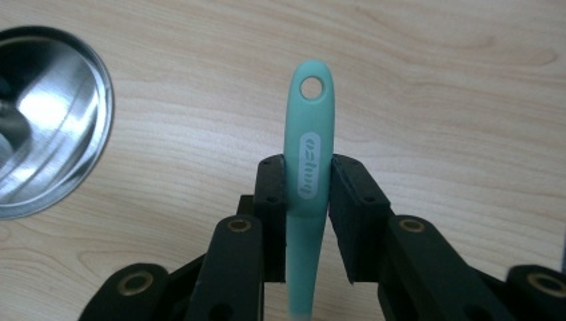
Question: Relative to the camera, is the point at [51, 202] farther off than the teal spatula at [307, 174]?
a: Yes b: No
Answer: a

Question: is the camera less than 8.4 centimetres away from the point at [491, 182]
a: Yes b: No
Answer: b

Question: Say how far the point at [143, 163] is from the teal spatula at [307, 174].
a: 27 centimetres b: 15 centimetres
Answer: b

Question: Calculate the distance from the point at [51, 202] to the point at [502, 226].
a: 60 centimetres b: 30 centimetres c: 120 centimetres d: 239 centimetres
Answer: b

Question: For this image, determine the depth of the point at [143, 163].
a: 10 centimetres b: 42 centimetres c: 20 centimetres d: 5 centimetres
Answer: c

